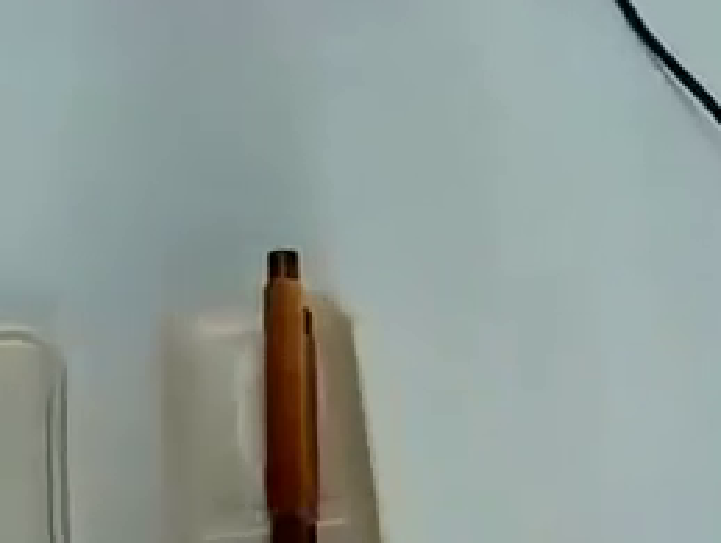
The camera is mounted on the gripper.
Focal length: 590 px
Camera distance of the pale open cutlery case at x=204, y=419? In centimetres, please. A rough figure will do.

16

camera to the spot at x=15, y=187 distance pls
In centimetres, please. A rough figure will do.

19

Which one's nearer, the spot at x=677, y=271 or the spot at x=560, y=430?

spot at x=560, y=430

